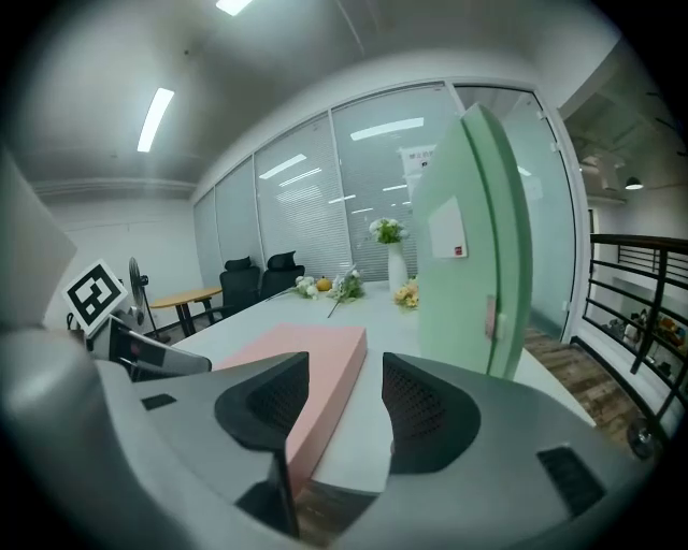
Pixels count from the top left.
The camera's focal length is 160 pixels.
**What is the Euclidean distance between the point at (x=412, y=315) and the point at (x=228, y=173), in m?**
2.94 m

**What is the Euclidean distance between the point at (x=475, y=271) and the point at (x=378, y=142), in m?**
1.48 m

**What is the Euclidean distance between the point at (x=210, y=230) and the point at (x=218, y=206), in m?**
0.53 m

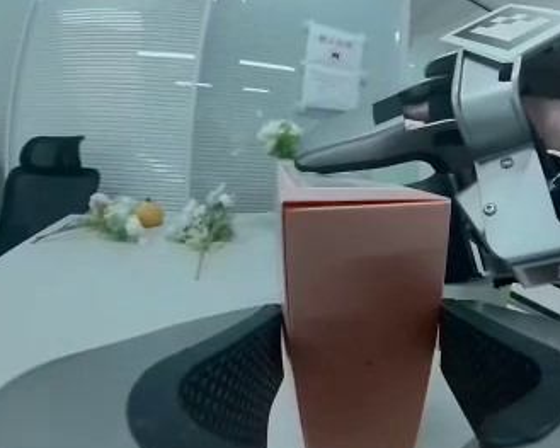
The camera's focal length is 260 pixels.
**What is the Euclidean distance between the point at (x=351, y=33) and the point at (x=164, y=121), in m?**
1.10 m

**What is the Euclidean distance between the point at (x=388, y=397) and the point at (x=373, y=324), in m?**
0.04 m

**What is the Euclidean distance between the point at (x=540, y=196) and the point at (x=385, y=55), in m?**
1.58 m

